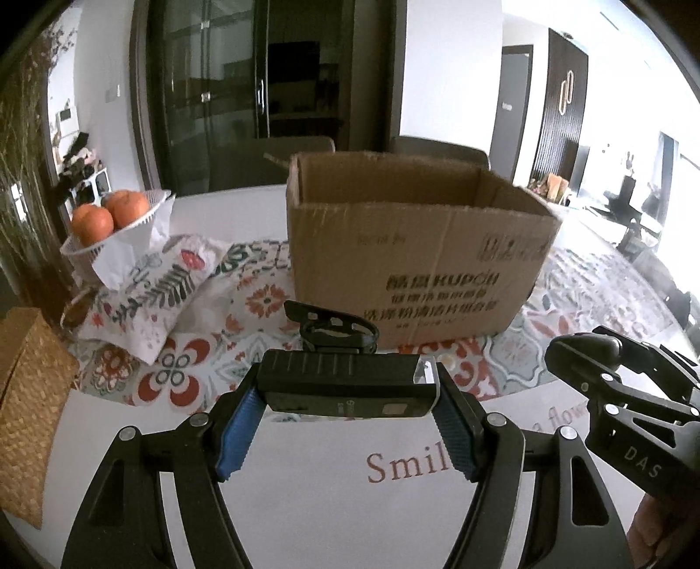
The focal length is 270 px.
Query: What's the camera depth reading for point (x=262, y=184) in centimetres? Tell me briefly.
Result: The depth of point (x=262, y=184) is 66cm.
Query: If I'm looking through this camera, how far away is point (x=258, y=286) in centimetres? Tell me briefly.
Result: In this image, the depth of point (x=258, y=286) is roughly 33cm.
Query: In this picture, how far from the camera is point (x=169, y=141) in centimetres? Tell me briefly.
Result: In this image, the depth of point (x=169, y=141) is roughly 120cm.
